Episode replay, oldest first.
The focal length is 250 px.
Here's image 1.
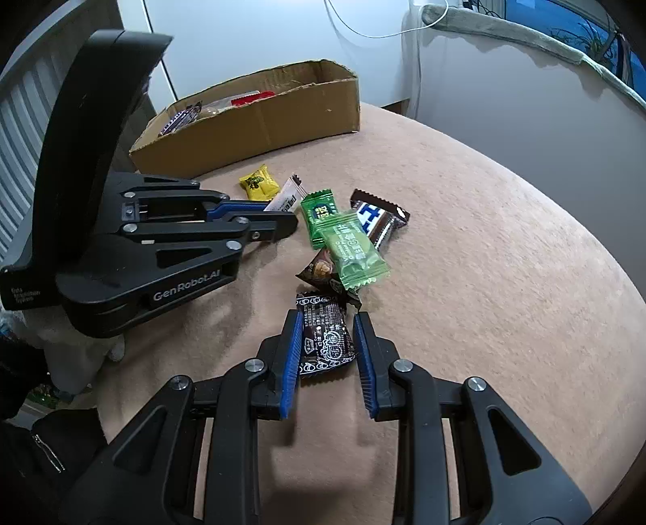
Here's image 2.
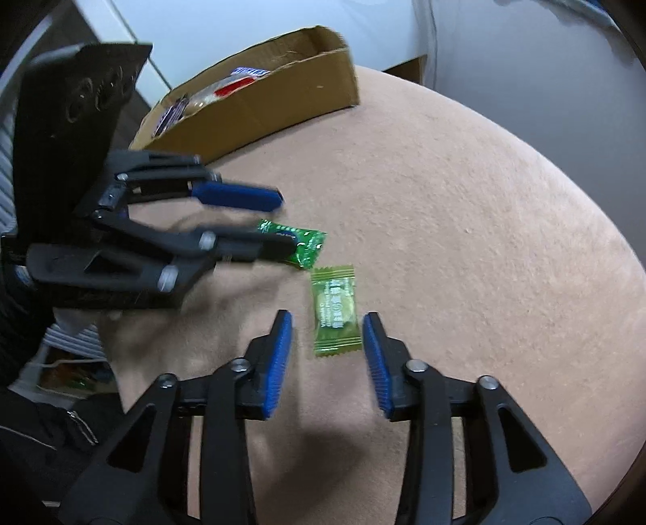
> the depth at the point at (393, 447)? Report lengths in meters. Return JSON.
{"value_m": 0.093}
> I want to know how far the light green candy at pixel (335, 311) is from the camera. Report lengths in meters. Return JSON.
{"value_m": 0.128}
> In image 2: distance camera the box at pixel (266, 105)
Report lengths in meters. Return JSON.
{"value_m": 0.188}
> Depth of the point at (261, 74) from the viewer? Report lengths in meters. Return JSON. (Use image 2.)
{"value_m": 0.247}
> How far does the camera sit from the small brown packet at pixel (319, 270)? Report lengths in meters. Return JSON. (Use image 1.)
{"value_m": 0.127}
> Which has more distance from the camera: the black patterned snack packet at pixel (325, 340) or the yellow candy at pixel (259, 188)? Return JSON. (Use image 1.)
{"value": "yellow candy"}
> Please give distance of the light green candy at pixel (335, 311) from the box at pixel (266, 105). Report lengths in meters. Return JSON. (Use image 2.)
{"value_m": 0.182}
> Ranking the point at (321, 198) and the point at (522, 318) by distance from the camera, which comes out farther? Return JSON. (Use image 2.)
{"value": "point at (321, 198)"}
